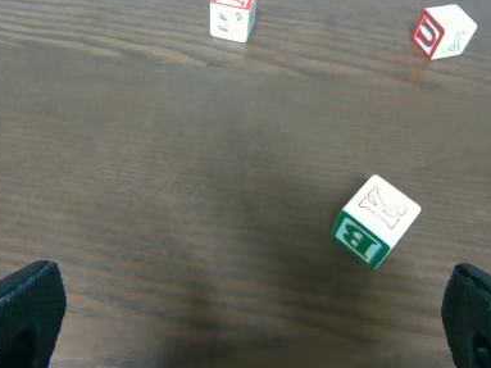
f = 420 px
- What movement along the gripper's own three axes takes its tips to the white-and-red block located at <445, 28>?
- Right: 0.146 m, up: 0.009 m, forward: 0.244 m.
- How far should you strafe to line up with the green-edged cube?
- Right: 0.065 m.
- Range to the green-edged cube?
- About 0.206 m.
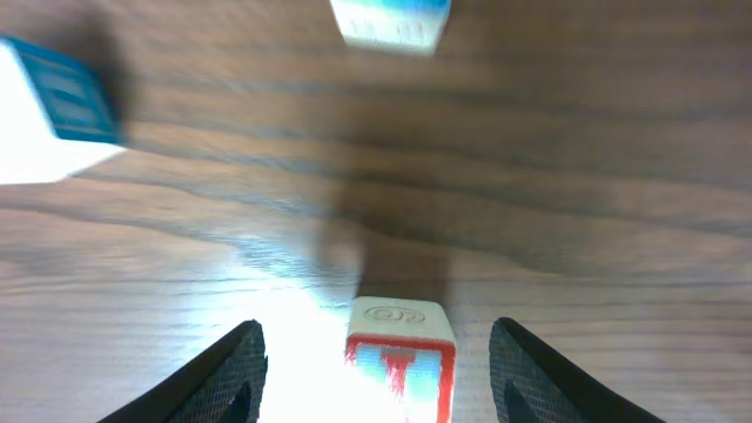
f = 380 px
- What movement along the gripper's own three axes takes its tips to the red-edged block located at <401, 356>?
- Right: 0.008 m, down: 0.005 m, forward: 0.003 m.
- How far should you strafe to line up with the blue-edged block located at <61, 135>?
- Left: 0.084 m.
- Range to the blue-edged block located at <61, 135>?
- About 0.102 m.
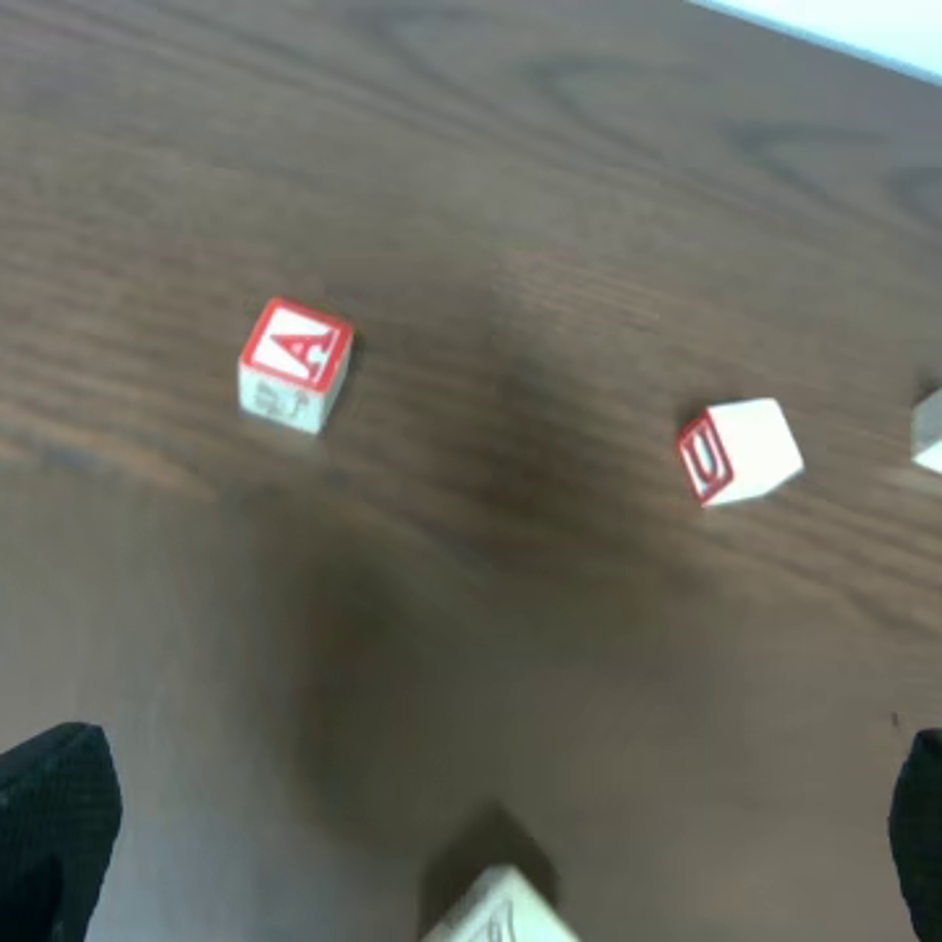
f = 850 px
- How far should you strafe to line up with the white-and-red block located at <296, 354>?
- Left: 0.066 m.
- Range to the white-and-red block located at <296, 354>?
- About 0.280 m.
